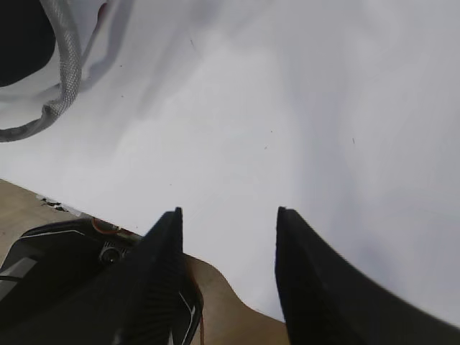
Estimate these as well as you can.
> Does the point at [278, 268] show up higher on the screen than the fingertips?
No.
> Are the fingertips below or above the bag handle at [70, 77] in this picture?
Below.
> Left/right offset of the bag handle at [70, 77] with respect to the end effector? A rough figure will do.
12 centimeters to the left.
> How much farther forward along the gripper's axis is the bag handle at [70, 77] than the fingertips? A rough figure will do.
Approx. 19 centimeters.
